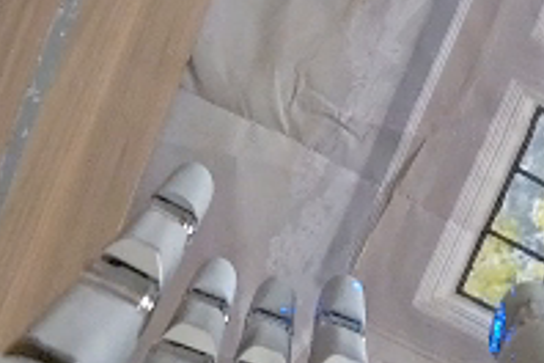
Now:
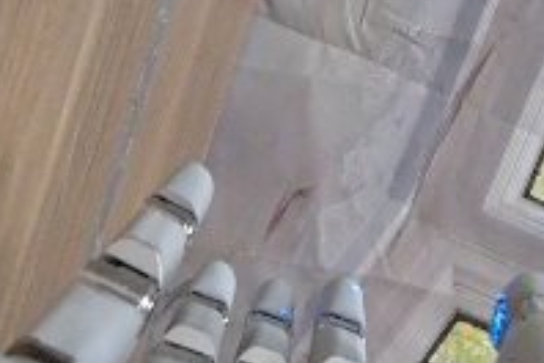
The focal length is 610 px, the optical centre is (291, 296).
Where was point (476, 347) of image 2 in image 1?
out of view
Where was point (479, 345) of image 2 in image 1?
out of view
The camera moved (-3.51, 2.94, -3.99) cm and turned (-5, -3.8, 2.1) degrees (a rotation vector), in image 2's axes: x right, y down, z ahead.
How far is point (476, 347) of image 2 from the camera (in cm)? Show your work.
Match in image 1: out of view, so can't triangulate
Estimated depth ~ 58.9 cm
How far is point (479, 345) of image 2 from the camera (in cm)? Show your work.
Match in image 1: out of view, so can't triangulate
Estimated depth ~ 58.9 cm
